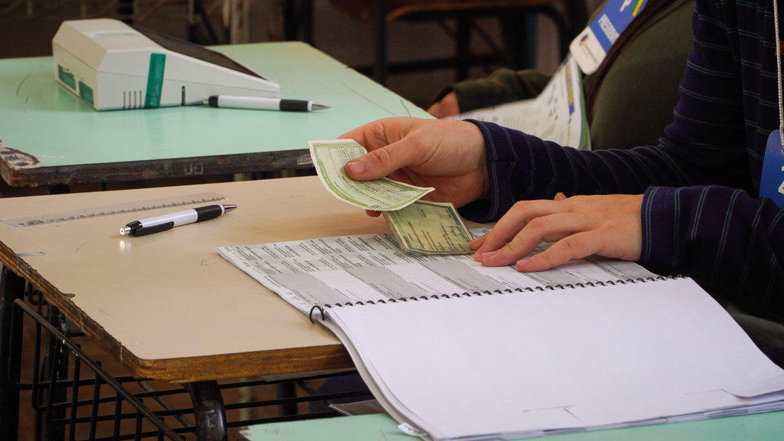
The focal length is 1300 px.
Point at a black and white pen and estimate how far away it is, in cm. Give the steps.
Location: (263, 102)
Edges: (204, 101), (328, 107)
Size in pixels = √((328 − 204)² + (107 − 101)²) = 124 px
Actual size ≈ 14.0 cm
Distance from the camera = focal length × actual size ÷ size in pixels = 1300 × 14.0 ÷ 124 = 146.8 cm
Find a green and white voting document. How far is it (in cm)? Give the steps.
Location: (429, 228)
Edges: (384, 217), (471, 238)
Size in pixels = √((471 − 384)² + (238 − 217)²) = 89 px
Actual size ≈ 7.2 cm
Distance from the camera = focal length × actual size ÷ size in pixels = 1300 × 7.2 ÷ 89 = 105.2 cm
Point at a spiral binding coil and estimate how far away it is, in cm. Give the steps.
Location: (496, 290)
Edges: (311, 309), (684, 278)
Size in pixels = √((684 − 311)² + (309 − 278)²) = 374 px
Actual size ≈ 26.0 cm
Distance from the camera = focal length × actual size ÷ size in pixels = 1300 × 26.0 ÷ 374 = 90.4 cm
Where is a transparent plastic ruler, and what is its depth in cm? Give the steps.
Location: (113, 209)
Edges: (4, 221), (225, 196)
Size in pixels = √((225 − 4)² + (221 − 196)²) = 222 px
Actual size ≈ 18.7 cm
Distance from the camera = focal length × actual size ÷ size in pixels = 1300 × 18.7 ÷ 222 = 109.5 cm
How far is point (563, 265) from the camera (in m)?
1.00
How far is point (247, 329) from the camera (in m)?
0.87
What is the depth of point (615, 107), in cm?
159.1
